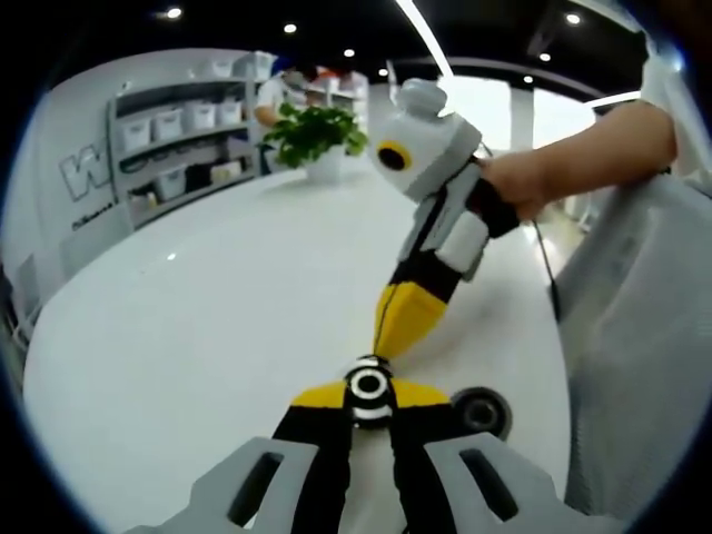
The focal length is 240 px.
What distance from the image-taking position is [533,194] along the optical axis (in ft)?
0.48

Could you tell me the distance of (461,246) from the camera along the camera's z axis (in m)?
0.12

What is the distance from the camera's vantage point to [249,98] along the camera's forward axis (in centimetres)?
166.4

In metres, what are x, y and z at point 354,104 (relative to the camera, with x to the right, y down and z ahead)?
(-0.160, -3.077, 3.501)

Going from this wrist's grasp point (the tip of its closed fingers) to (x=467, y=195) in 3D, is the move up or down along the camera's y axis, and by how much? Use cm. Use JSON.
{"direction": "up", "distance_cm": 10.4}

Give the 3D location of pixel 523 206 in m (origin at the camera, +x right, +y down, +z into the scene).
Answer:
(0.136, -0.057, 0.161)

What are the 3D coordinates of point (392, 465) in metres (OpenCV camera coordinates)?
(0.016, 0.104, 0.095)

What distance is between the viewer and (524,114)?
3.19m

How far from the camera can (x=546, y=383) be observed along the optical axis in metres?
0.12

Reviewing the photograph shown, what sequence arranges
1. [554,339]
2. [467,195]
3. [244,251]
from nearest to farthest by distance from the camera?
[467,195] → [554,339] → [244,251]

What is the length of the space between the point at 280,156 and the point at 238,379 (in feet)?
2.45

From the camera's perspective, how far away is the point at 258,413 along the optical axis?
12.3 cm

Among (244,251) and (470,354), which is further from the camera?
(244,251)

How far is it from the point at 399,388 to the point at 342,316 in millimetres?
112

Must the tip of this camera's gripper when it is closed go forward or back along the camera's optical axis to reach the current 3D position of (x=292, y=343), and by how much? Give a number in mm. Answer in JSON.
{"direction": "forward", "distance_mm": 62}

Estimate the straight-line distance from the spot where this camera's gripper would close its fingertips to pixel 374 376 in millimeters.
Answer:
11

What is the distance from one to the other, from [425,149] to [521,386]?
176 mm

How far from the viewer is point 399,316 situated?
12.7 centimetres

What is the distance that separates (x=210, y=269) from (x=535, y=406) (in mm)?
394

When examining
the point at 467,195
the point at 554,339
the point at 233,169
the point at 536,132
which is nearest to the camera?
the point at 467,195

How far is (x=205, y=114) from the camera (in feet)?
4.46

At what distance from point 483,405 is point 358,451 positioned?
0.241 ft

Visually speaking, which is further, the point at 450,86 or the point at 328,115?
the point at 450,86

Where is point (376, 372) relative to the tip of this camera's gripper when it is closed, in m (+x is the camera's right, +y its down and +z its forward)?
(0.004, -0.001, 0.013)

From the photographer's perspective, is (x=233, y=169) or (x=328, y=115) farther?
(x=233, y=169)

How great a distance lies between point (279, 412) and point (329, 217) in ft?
1.19

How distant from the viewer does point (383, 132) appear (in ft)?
0.48
